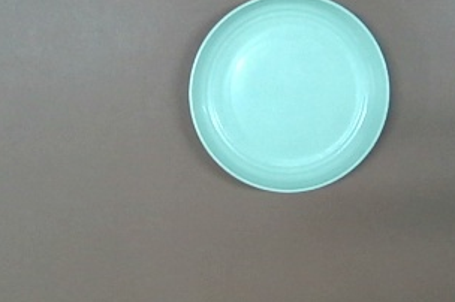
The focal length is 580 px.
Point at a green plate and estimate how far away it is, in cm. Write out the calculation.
Pixel: (288, 93)
Endpoints: (218, 164), (361, 21)
Size in the image = sqrt((361 - 218)^2 + (164 - 21)^2) = 202 px
Real size ≈ 20.1 cm
Distance from the camera = focal length * real size / size in the image = 580 * 20.1 / 202 = 57.7 cm
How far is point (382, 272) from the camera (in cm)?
63.2
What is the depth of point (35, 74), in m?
0.605
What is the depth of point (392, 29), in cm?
59.1
